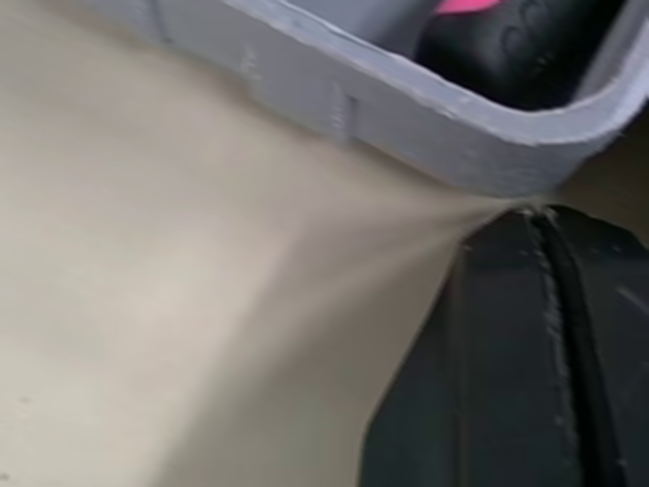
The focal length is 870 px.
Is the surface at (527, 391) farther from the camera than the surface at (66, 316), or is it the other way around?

the surface at (66, 316)

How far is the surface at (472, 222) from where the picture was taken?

4.1 inches

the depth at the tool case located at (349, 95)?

3.4 inches

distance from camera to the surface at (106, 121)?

4.4 inches

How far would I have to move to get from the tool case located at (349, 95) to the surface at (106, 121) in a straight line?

1.5 inches

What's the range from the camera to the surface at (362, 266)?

4.1 inches

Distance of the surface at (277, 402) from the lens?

3.9 inches

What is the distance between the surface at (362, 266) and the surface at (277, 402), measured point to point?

0.7 inches

